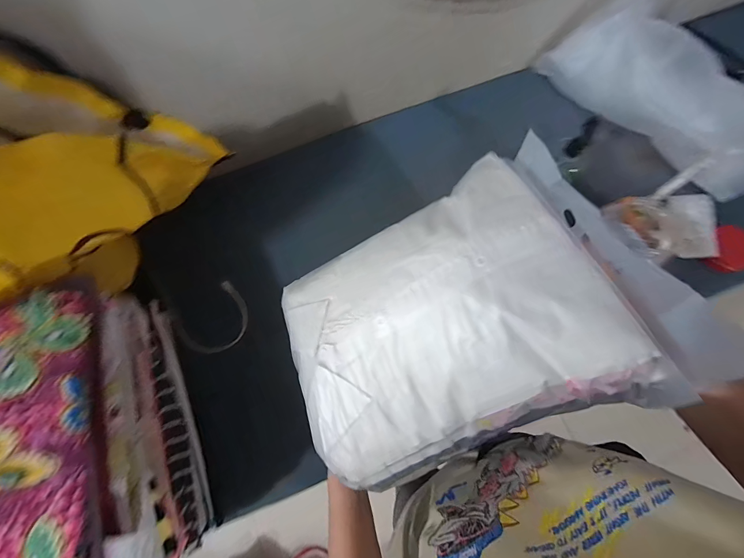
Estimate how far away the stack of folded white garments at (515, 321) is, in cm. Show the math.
Opposite edges: (320, 458), (604, 271)
Actual span ≈ 33.9 cm
Span in the image = √((604 - 320)² + (458 - 271)²) = 340 px
Focal length ≈ 340 px
Distance = focal length × actual span / span in the image = 340 × 33.9 / 340 = 33.9 cm
